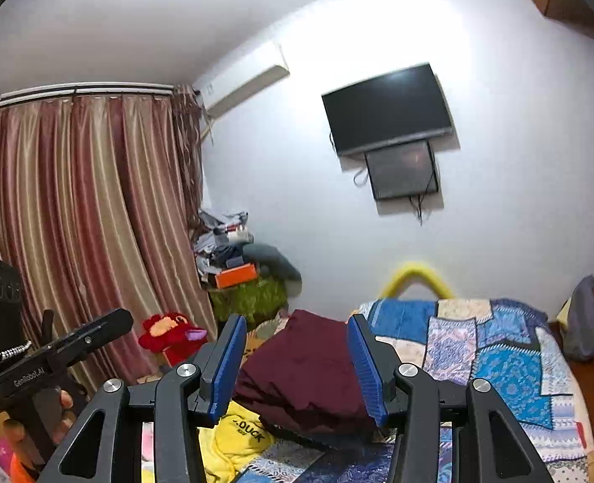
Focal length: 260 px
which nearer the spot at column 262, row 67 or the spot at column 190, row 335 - the spot at column 190, row 335
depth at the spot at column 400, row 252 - 1.45 m
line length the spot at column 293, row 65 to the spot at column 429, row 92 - 0.97 m
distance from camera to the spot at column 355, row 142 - 1.39 m
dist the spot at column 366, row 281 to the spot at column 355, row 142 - 0.87 m
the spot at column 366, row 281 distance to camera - 1.60 m
